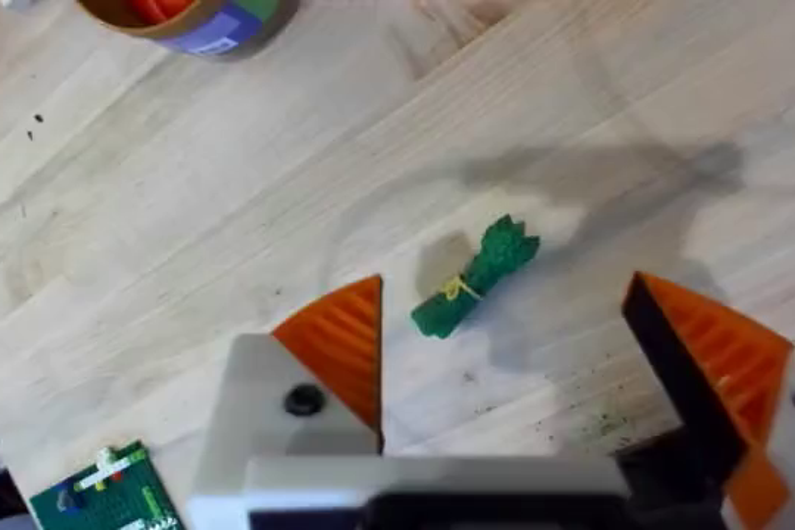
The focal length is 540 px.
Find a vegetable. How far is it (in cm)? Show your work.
Position in the image: (476, 277)
Edge pixels: (421, 331), (525, 227)
Apparent span = √((525 - 421)² + (331 - 227)²) = 147 px
Actual span ≈ 9.8 cm
Depth = focal length × actual span / apparent span = 540 × 9.8 / 147 = 36.0 cm
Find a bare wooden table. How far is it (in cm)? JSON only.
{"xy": [131, 221], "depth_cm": 46.4}
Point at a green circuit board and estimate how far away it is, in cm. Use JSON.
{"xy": [102, 490], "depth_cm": 50.3}
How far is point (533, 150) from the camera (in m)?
0.355
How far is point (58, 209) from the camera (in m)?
0.489
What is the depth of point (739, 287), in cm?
32.8
